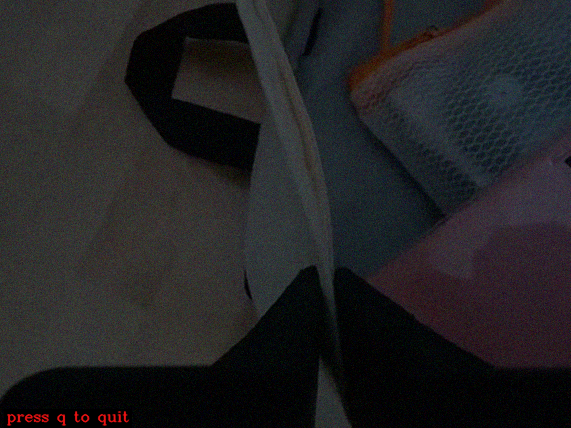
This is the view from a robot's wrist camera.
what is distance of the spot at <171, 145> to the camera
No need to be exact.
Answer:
about 21 cm
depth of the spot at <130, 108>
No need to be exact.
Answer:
about 22 cm
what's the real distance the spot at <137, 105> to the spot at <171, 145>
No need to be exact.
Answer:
about 3 cm
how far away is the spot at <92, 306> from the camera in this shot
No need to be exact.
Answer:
about 20 cm
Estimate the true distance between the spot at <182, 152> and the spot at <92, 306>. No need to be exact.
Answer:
about 9 cm
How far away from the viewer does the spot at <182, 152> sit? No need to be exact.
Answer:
about 21 cm
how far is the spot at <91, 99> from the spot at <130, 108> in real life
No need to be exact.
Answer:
about 2 cm
